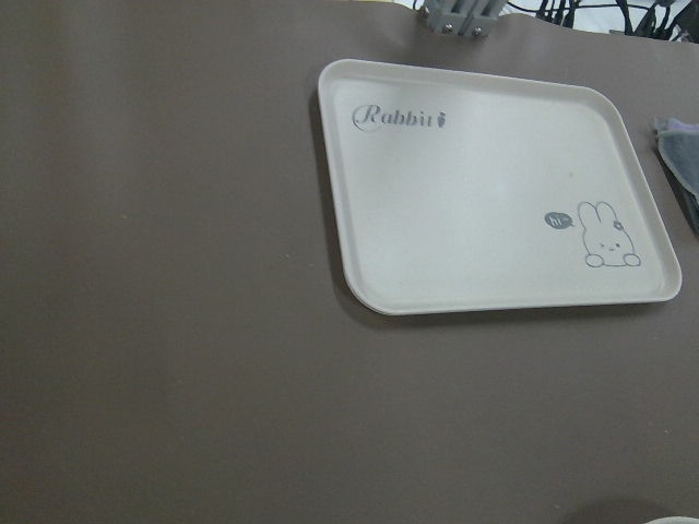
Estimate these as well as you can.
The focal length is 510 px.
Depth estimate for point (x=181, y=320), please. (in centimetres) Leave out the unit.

32.0

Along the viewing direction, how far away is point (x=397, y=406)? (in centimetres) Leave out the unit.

33.8

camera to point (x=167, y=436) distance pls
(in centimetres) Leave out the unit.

29.4

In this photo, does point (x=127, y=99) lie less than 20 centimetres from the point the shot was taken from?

No.

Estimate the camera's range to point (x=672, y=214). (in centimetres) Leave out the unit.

48.4

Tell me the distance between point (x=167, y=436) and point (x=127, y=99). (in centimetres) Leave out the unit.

23.8

